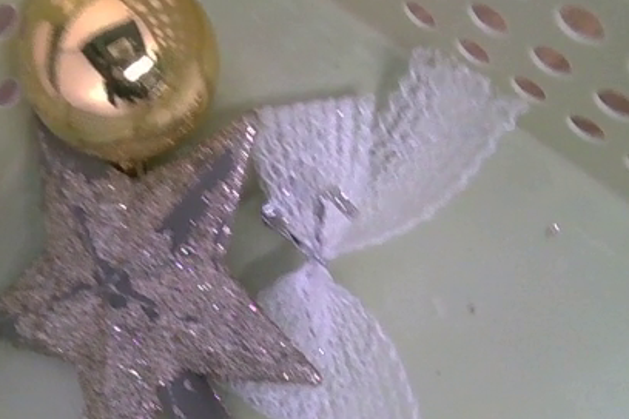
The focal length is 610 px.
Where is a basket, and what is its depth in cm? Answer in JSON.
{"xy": [566, 313], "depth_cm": 15.2}
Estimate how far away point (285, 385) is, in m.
0.156
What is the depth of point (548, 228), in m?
0.154
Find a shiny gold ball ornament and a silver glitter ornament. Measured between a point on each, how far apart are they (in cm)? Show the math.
Shiny gold ball ornament: at (117, 50), depth ≈ 14.0 cm
Silver glitter ornament: at (130, 296), depth ≈ 15.4 cm
Difference across the image ≈ 5.8 cm
Depth difference = 15.4 - 14.0 = 1.4 cm
Total distance = √(difference across the image² + depth difference²) = √(5.8² + 1.4²) = 6.0 cm
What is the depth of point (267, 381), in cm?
15.2
